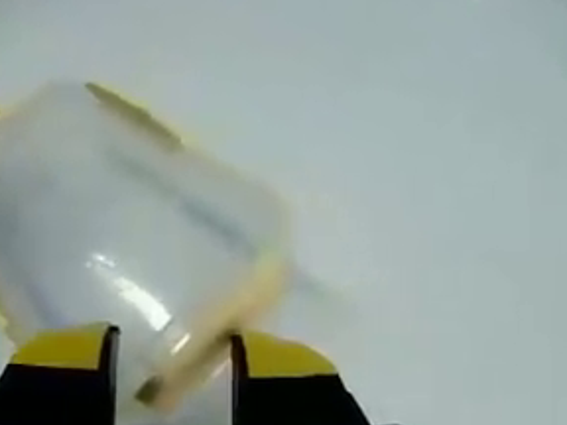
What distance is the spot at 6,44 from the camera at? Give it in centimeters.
38.1 centimeters

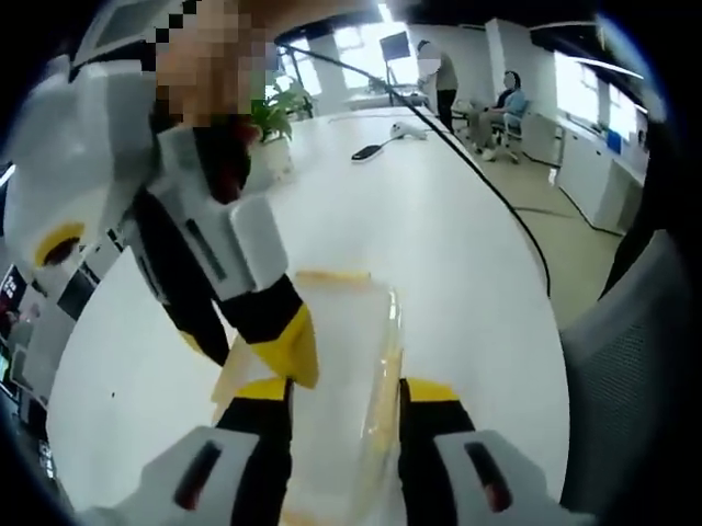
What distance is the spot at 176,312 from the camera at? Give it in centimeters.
11.2 centimeters

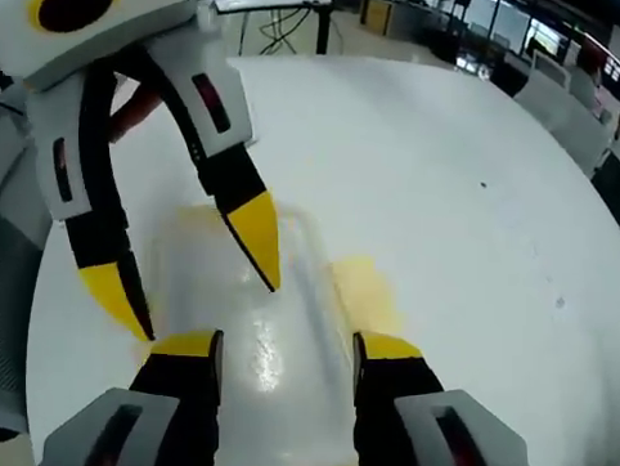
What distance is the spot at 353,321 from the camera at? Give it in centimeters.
21.7 centimeters

